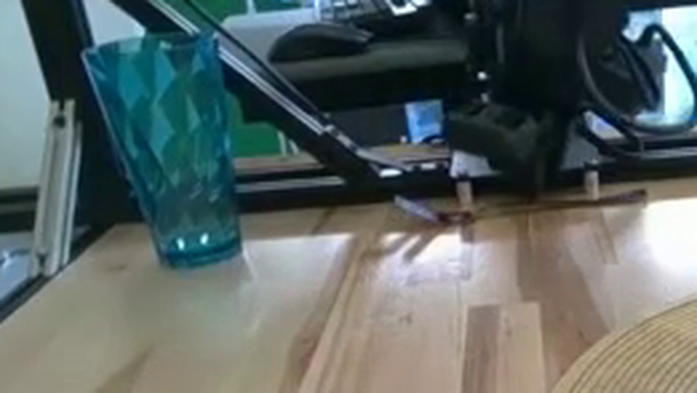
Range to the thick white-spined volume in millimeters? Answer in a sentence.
I can't tell, because I don't see any thick white-spined volume.

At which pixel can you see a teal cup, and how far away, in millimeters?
[161, 153], 654 millimetres

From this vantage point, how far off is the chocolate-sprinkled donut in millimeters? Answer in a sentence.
No chocolate-sprinkled donut in view, so I can't say.

